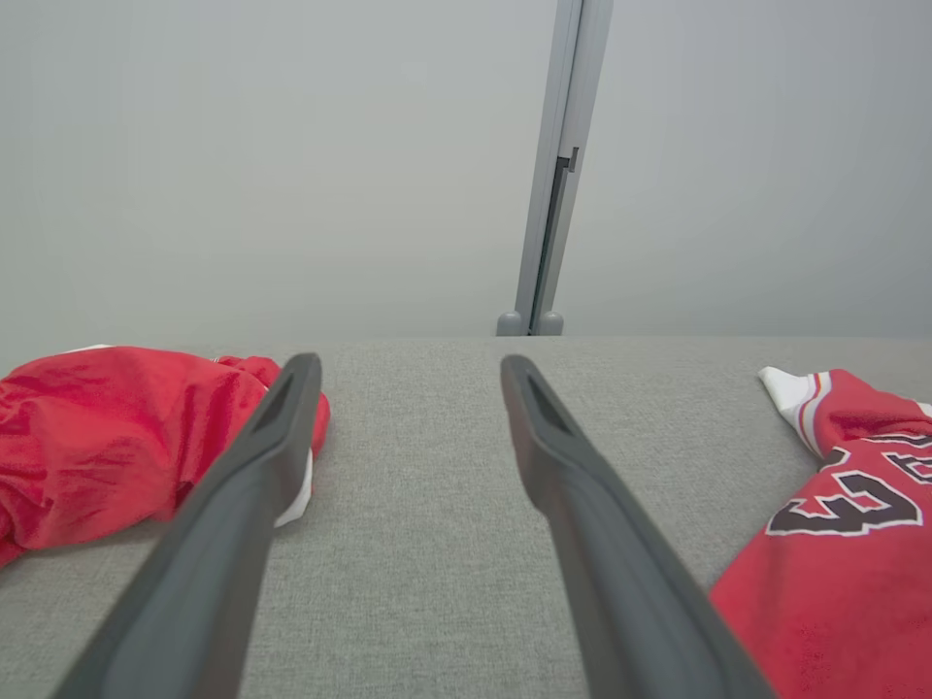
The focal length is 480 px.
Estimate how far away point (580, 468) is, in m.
0.076
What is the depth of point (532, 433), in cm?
8.5
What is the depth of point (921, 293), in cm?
81.1
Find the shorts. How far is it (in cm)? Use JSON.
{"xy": [49, 446], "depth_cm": 24.8}
